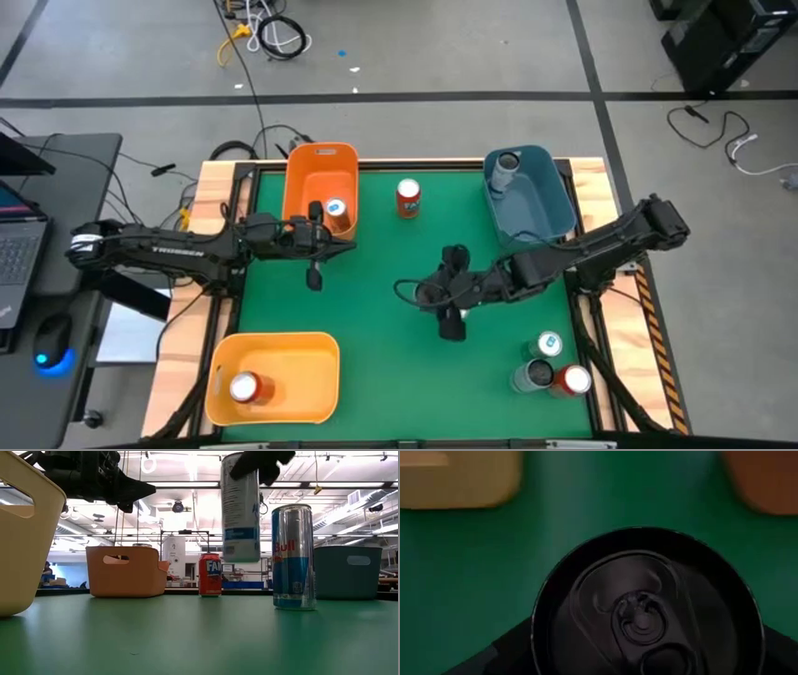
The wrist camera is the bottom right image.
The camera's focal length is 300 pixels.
- viewer distance to pixel (559, 535) (cm): 33.6
- farther from camera (pixel (708, 645) vs pixel (746, 562)): pixel (746, 562)
- distance from camera to the can at (646, 630) (cm): 7.9
- pixel (687, 486) camera range (cm): 37.8
- camera distance difference pixel (633, 498) vs pixel (508, 651) (cm): 29.6
- pixel (636, 617) range from camera (cm): 8.0
